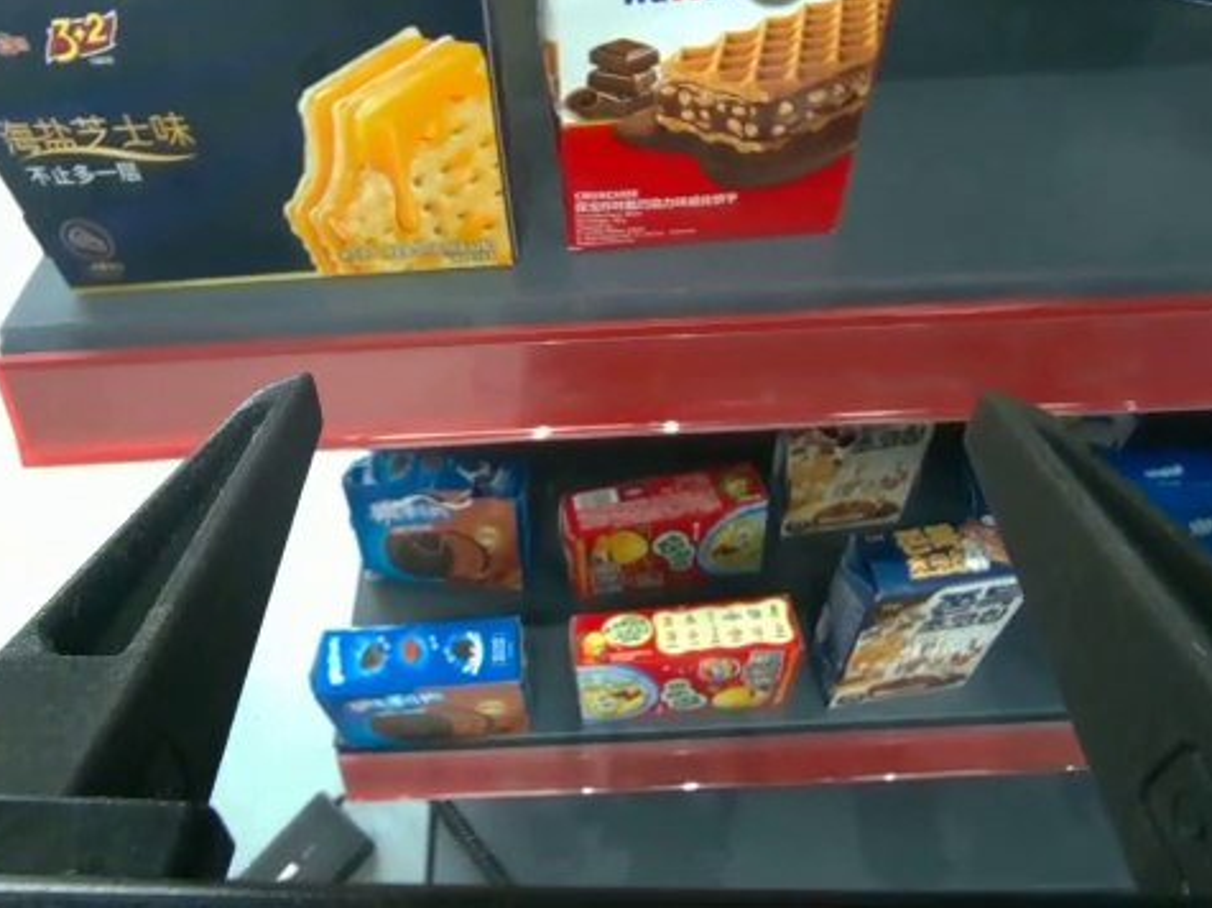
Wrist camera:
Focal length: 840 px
<question>Length of the red box at column 659, row 534 (longest side) in inches?</question>
<answer>Around 5.5 inches</answer>
<question>Estimate the distance between the camera and the red box at column 659, row 534. [inches]</question>
<answer>Around 22.7 inches</answer>
